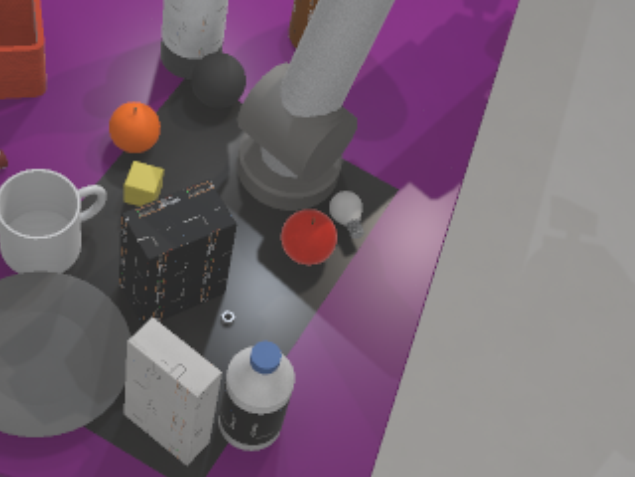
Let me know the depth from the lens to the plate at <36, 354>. ~1.44 m
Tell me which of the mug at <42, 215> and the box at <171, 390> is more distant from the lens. the mug
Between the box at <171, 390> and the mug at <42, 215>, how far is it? ~0.34 m
